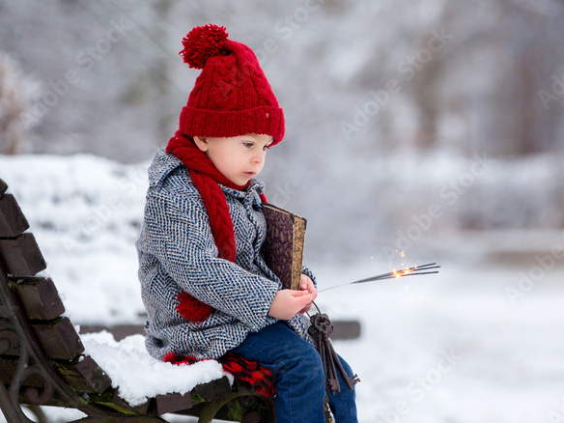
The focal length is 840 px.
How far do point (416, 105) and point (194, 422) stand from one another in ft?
41.0

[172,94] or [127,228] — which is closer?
[127,228]

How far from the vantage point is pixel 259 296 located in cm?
212

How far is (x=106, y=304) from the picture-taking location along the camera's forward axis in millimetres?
3687

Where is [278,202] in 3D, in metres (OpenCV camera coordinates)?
(-0.03, -0.09, 8.72)

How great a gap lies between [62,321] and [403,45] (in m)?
12.4

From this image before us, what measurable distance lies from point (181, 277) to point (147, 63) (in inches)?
267

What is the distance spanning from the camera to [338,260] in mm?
10042

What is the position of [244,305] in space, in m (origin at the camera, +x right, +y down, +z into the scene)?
(-0.09, 0.24, 2.11)

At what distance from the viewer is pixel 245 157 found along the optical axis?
2304 millimetres

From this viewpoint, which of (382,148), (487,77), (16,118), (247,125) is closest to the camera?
(247,125)

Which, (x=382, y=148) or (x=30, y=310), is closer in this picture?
(x=30, y=310)

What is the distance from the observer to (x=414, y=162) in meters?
15.4

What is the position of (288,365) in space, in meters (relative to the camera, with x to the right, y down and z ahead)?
(0.02, 0.39, 2.13)

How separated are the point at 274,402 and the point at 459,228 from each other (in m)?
14.7

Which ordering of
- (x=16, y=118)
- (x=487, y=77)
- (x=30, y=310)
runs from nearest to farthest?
(x=30, y=310) → (x=16, y=118) → (x=487, y=77)

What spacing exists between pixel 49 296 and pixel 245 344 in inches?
21.9

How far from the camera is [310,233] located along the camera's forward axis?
9.66 m

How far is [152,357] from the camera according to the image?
7.31 ft

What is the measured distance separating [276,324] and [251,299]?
15cm

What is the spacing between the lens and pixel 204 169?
2.27m

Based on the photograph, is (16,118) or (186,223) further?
(16,118)

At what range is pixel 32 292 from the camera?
1.85 m
